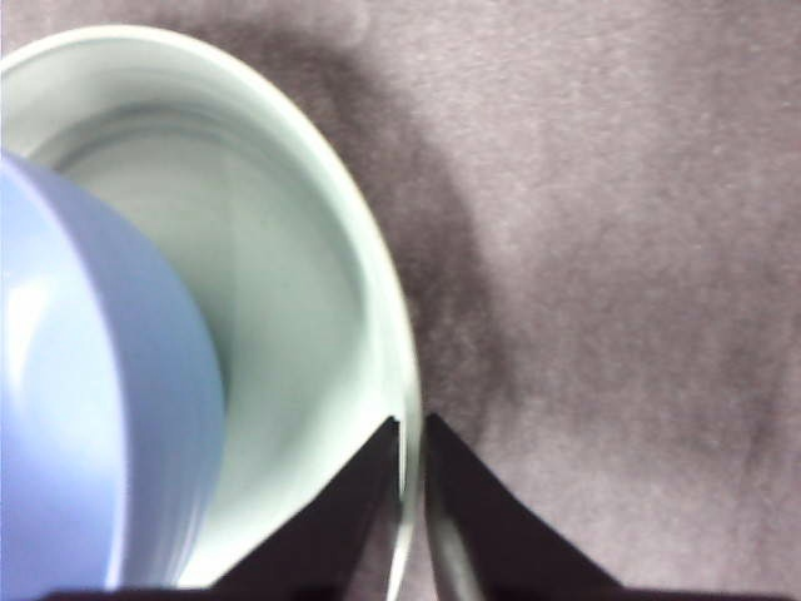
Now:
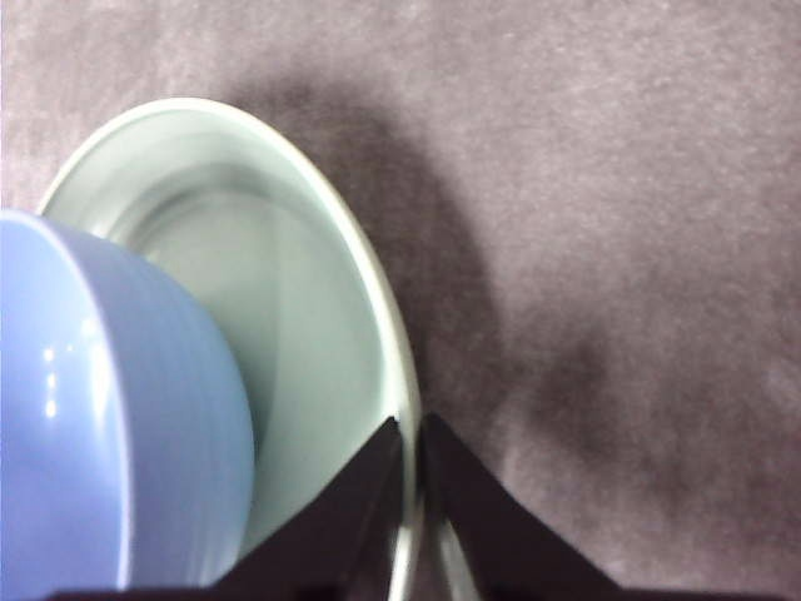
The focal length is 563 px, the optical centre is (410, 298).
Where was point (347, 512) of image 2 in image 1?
on the gripper
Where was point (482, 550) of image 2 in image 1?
on the gripper
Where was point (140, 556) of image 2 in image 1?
moved
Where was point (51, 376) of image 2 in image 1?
out of view
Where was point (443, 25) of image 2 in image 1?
out of view
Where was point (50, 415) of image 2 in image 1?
out of view
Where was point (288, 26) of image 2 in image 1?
out of view
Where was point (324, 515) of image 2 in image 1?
on the gripper
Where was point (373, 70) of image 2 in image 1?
out of view
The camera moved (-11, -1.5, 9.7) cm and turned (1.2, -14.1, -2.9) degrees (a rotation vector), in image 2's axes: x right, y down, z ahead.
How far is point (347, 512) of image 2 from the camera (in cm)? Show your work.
Same point in image 1: it moves with the camera, so can't triangulate
Estimated depth ≈ 8.2 cm
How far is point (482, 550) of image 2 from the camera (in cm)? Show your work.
Same point in image 1: it moves with the camera, so can't triangulate
Estimated depth ≈ 7.3 cm
